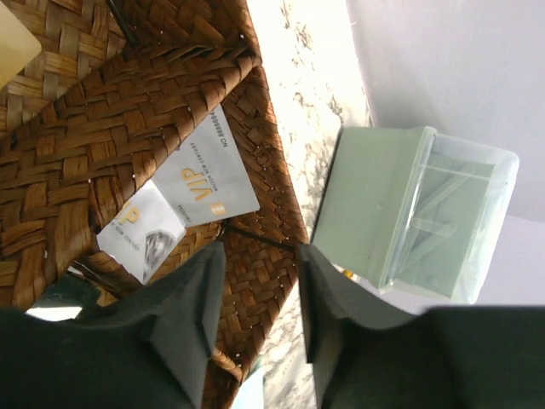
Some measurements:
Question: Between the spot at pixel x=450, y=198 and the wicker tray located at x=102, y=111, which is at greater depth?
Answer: The spot at pixel x=450, y=198.

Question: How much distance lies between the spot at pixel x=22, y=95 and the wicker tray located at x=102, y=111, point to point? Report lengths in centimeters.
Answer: Straight line: 3.6 centimeters.

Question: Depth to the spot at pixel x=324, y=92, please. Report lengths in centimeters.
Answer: About 38.1 centimeters.

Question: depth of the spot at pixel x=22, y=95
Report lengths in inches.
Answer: Maybe 5.2 inches.

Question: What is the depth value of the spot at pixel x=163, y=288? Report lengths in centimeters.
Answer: The depth is 9.3 centimeters.

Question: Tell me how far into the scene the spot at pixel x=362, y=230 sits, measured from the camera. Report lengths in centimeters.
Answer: I'd estimate 42.9 centimeters.

